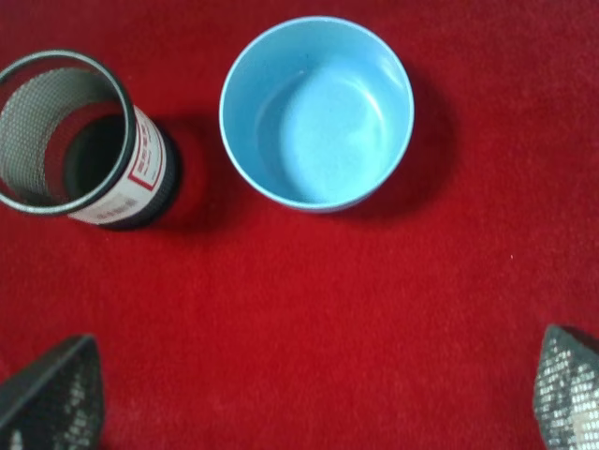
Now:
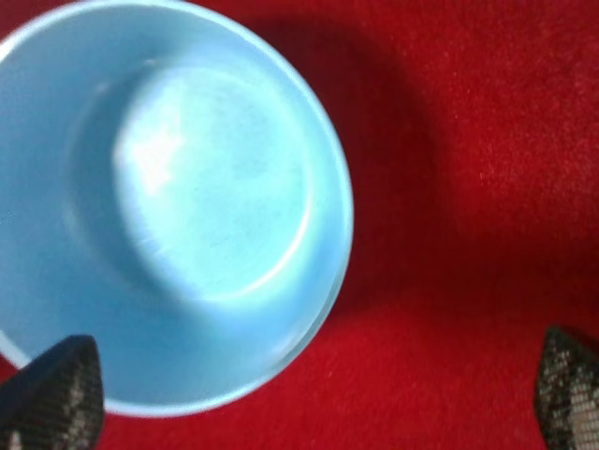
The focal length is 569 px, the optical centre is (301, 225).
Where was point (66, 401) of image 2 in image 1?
on the gripper
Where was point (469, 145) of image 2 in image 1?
[474, 123]
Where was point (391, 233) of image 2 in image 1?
[430, 169]
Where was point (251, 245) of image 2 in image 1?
[349, 170]
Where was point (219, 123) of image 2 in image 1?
[338, 104]
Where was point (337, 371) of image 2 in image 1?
[396, 251]
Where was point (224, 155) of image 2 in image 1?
[339, 120]
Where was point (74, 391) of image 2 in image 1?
on the gripper
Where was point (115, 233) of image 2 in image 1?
[275, 158]
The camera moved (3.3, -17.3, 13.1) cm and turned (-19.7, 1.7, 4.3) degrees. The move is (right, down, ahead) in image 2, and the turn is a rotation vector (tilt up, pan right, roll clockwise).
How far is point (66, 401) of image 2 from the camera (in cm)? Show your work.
Same point in image 1: it moves with the camera, so can't triangulate
Estimated depth ~ 11.0 cm
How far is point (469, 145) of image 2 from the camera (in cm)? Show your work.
Same point in image 1: (474, 123)
Lens distortion: small
Corrected for the turn = (474, 123) rotated by (19.7, -1.7, -4.3) degrees = (461, -114)
Parallax in y = -114 - 145 = -259 px
Pixels from centre = -114 - 225 = -339 px
Depth = (focal length * move down - pixels from centre * move ahead) / parallax = (569 * (-17.3) - (-339) * 13.1) / (-259) = (-9843.7 - (-4440.9)) / (-259) = -5402.8 / (-259) = 20.9 cm
